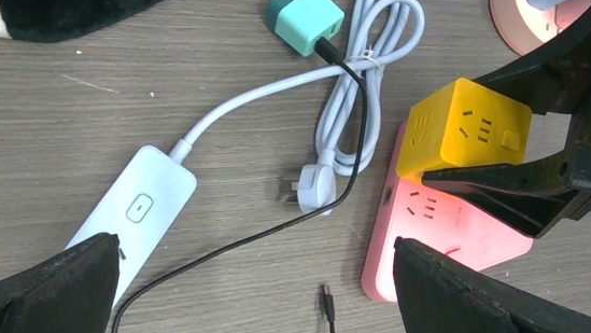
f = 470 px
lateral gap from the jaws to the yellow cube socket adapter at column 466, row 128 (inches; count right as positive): 5.2
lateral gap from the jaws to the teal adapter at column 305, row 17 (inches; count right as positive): 1.3
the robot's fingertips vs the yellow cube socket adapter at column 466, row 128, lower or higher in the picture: lower
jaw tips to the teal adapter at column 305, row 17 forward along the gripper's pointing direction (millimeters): 228
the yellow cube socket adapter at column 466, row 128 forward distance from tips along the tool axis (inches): 5.3
